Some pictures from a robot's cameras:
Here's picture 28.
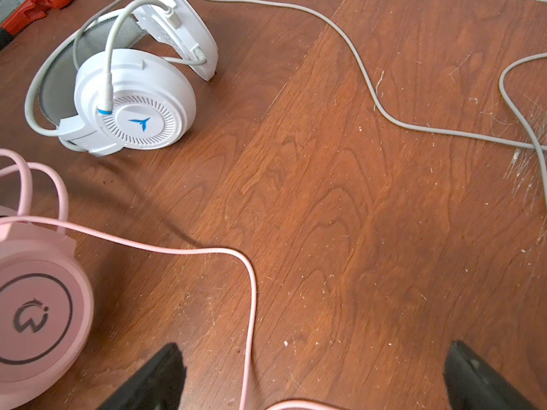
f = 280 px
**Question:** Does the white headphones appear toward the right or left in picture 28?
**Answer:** left

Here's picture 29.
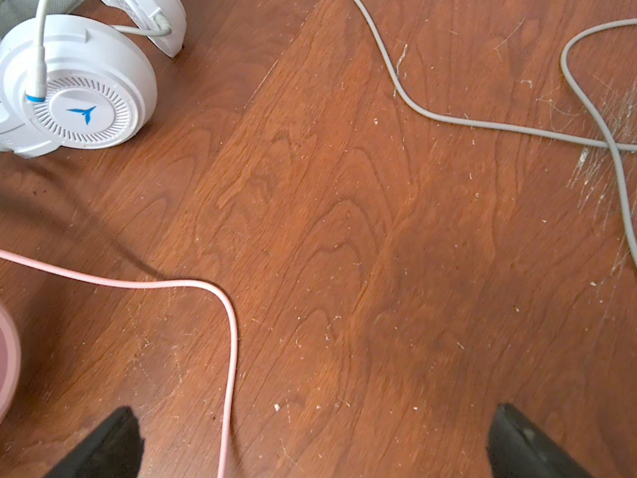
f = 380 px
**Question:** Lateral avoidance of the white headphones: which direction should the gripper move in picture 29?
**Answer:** right

